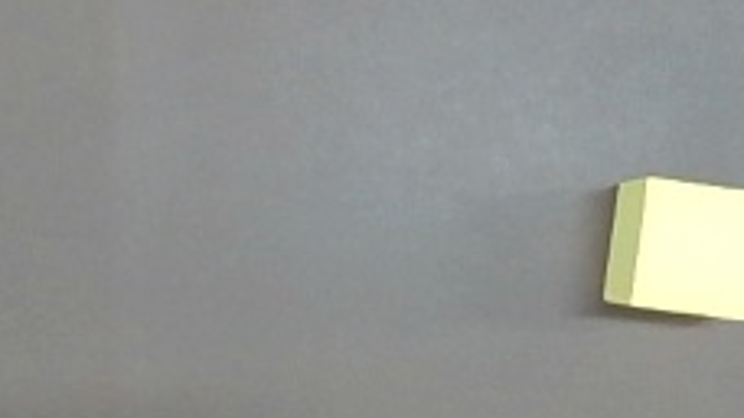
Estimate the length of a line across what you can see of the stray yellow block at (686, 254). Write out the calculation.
Physical span ≈ 6.0 cm
Edge pixels: (678, 311), (696, 185)
Apparent span = √((696 - 678)² + (311 - 185)²) = 127 px
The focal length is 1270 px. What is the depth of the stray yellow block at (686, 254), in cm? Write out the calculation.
Distance = focal length · physical span / apparent span = 1270 · 6.0 / 127 = 60.0 cm
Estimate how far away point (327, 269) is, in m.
0.654
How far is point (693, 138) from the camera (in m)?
0.652
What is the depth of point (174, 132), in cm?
64.8
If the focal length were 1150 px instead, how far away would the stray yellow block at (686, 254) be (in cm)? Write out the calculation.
Distance = focal length · physical span / apparent span = 1150 · 6.0 / 127 = 54.3 cm
